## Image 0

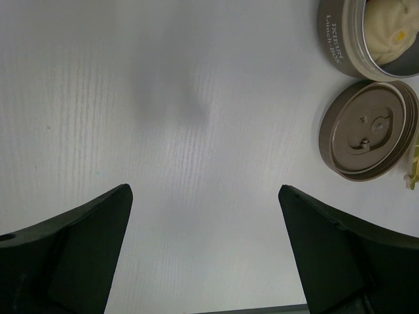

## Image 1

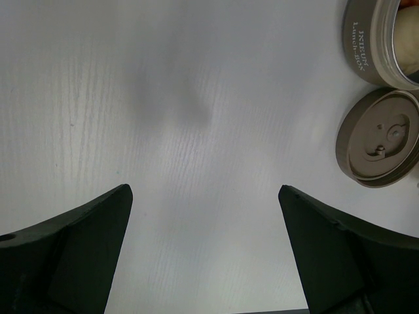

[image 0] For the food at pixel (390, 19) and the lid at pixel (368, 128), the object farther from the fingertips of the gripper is the lid.
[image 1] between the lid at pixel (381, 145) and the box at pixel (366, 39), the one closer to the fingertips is the box.
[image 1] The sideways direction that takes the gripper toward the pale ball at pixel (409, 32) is right.
